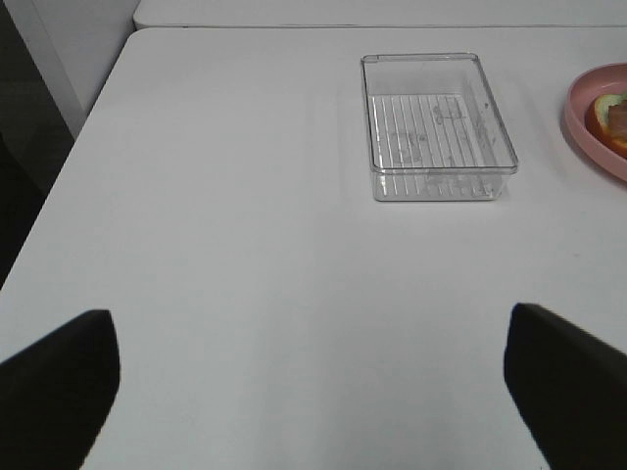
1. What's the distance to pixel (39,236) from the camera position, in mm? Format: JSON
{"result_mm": 452}
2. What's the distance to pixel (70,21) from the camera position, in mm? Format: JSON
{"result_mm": 534}
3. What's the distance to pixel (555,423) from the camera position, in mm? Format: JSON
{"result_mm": 101}
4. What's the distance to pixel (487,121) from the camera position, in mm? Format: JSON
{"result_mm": 500}
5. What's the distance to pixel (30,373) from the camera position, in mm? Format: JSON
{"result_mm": 87}
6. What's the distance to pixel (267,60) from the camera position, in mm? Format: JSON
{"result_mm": 640}
